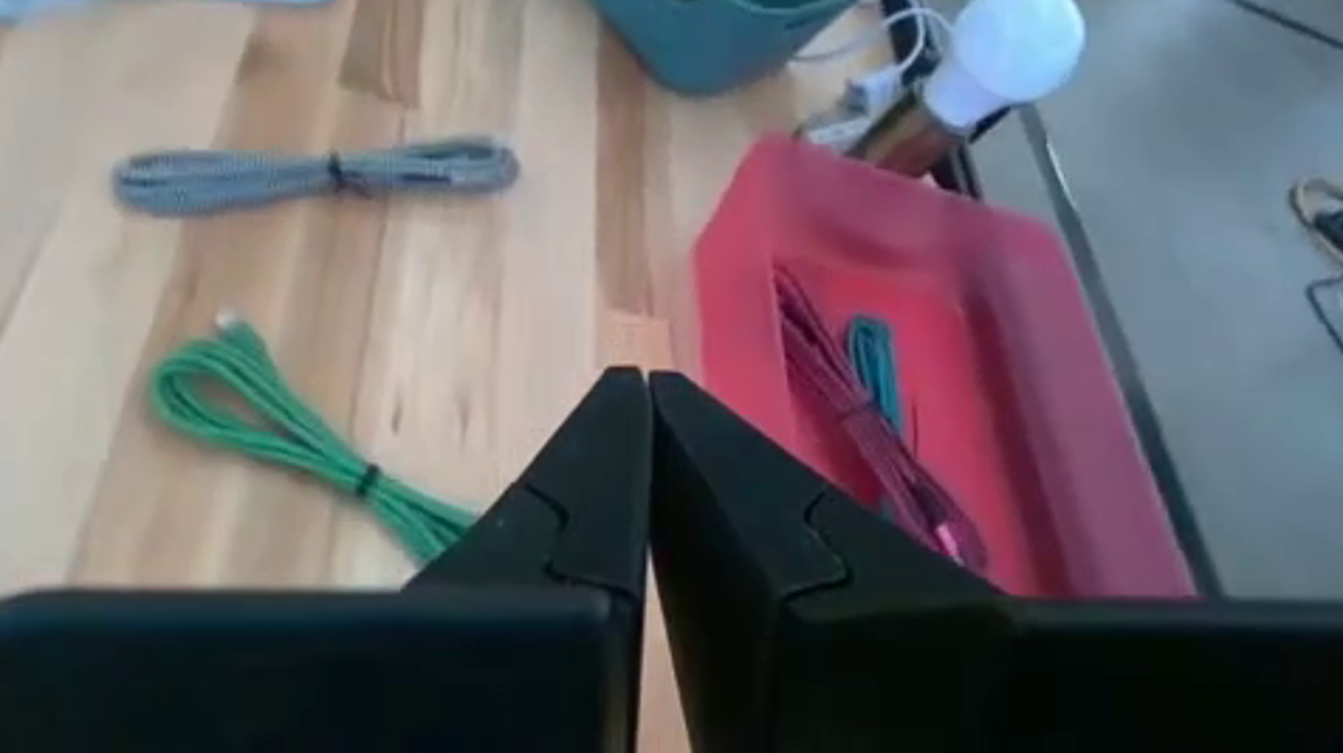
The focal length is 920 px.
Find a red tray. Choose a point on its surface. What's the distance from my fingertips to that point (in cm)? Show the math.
Where the fingertips would meet: at (649, 405), depth: about 10.9 cm
Red tray: at (901, 249), depth: about 47.9 cm
Forward = object depth - fingertip depth = 47.9 - 10.9 = 37.0 cm
Right of the fingertips: about 16.8 cm
Down from the fingertips: about -1.8 cm
Straight-line distance = sqrt(forward^2 + right^2 + down^2) = sqrt(37.0^2 + 16.8^2 + (-1.8)^2) = 40.7 cm
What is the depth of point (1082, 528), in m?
0.404
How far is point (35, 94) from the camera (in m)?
0.360
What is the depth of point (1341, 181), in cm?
305.4
